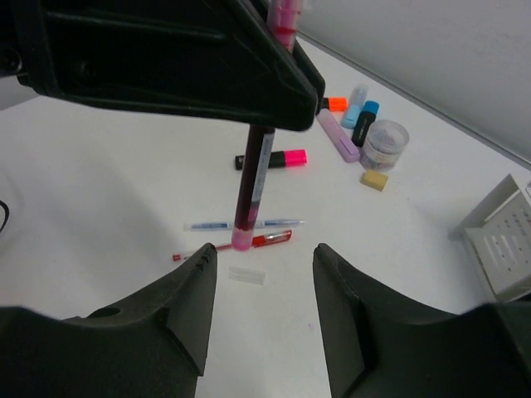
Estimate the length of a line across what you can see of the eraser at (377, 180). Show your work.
Physical size ~ 3.3 cm
Edge pixels: (363, 175), (385, 183)
Size in pixels = sqrt((385 - 363)**2 + (183 - 175)**2) = 23 px
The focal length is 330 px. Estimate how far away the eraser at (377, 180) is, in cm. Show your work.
Distance from the camera = focal length * physical size / size in pixels = 330 * 3.3 / 23 = 47.3 cm
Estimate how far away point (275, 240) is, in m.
0.411
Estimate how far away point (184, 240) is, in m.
0.409
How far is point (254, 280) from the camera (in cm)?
38.2
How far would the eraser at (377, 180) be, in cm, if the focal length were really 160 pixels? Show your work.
Distance from the camera = focal length * physical size / size in pixels = 160 * 3.3 / 23 = 23.0 cm
